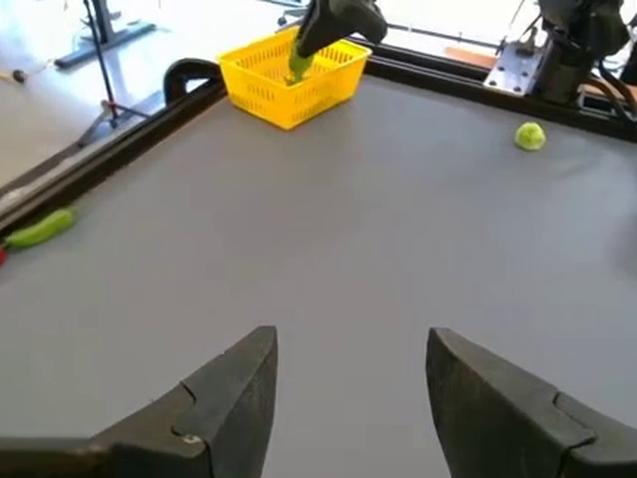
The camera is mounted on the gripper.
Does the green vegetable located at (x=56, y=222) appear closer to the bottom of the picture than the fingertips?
No.
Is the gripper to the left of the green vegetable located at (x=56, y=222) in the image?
No.
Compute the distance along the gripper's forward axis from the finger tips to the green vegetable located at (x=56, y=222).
0.278 m.
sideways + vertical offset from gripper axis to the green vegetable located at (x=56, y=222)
0.208 m left, then 0.039 m down.
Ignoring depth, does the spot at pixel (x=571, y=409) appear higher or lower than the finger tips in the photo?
Lower.
